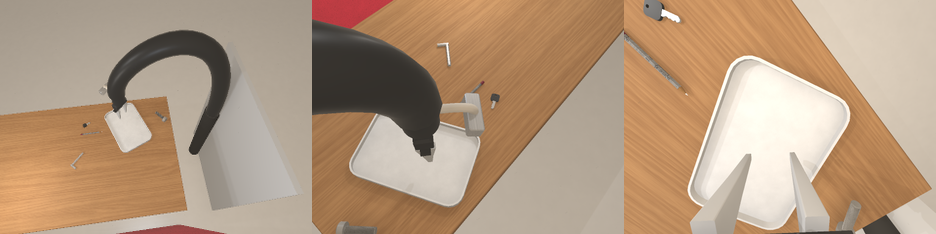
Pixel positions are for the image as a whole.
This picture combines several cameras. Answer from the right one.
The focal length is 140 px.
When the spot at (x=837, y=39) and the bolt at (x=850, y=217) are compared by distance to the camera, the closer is the bolt at (x=850, y=217).
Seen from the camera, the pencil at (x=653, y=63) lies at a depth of 18.5 centimeters.
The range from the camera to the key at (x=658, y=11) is 17.1 centimeters.
